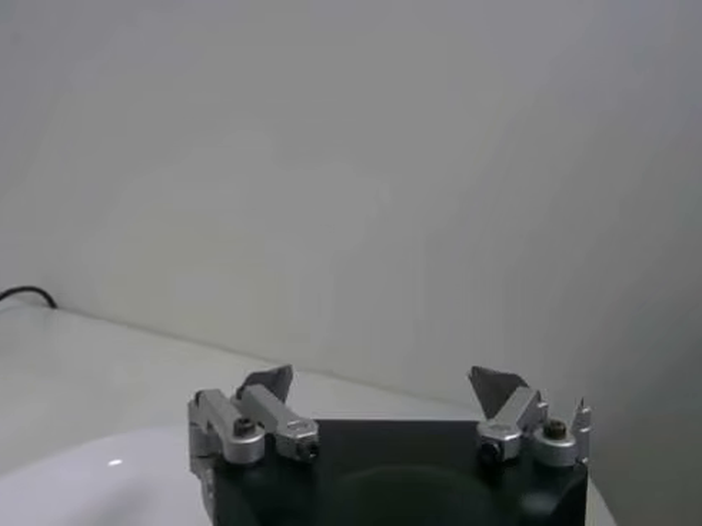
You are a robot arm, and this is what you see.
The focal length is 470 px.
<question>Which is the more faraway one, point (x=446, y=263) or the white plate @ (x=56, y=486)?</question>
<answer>point (x=446, y=263)</answer>
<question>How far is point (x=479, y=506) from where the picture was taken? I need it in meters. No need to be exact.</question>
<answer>0.12</answer>
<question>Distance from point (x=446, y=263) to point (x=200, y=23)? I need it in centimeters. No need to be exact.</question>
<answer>38</answer>
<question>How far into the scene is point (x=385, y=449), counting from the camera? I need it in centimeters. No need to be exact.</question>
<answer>15</answer>
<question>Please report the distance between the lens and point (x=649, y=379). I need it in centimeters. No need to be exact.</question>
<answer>52</answer>
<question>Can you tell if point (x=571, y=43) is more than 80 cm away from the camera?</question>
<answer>Nope.</answer>
